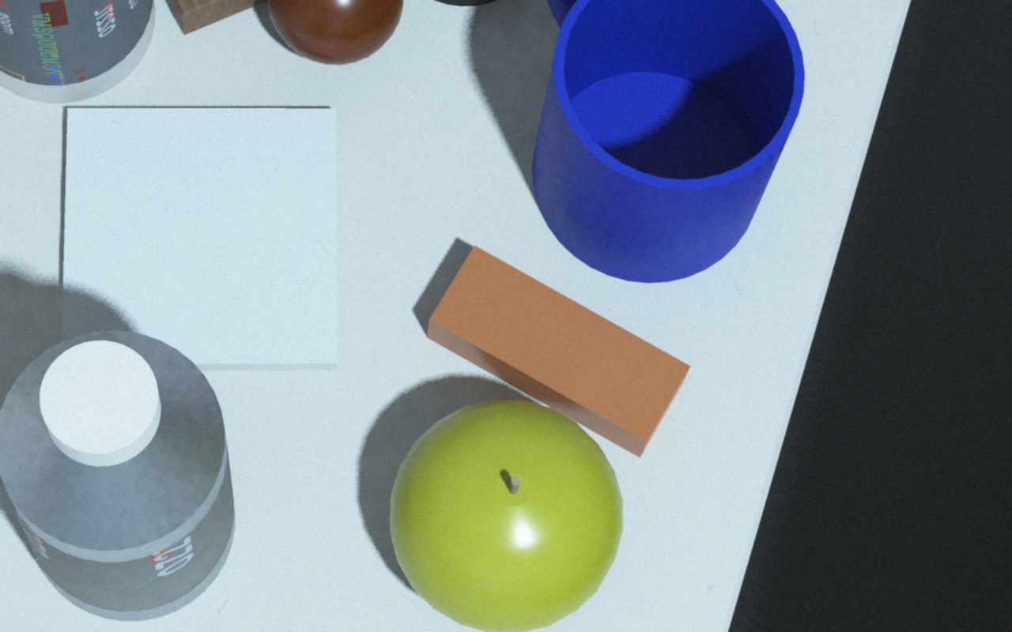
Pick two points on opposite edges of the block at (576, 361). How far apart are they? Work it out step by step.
True size ≈ 7.6 cm
Endpoints: (448, 289), (666, 412)
Apparent size = √((666 − 448)² + (412 − 289)²) = 250 px
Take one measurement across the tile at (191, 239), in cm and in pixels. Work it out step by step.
True size ≈ 8.4 cm
Endpoints: (64, 239), (336, 239)
Apparent size = 336 − 64 = 272 px
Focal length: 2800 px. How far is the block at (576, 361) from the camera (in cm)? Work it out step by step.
Distance = focal length × true size ÷ apparent size = 2800 × 7.6 ÷ 250 = 85.1 cm
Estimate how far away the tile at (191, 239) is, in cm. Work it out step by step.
Distance = focal length × true size ÷ apparent size = 2800 × 8.4 ÷ 272 = 86.5 cm
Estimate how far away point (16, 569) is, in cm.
83.8
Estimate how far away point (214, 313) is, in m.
0.858
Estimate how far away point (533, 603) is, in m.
0.797
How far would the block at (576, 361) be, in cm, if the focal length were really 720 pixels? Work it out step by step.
Distance = focal length × true size ÷ apparent size = 720 × 7.6 ÷ 250 = 21.9 cm
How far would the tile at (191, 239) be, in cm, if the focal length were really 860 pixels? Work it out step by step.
Distance = focal length × true size ÷ apparent size = 860 × 8.4 ÷ 272 = 26.6 cm
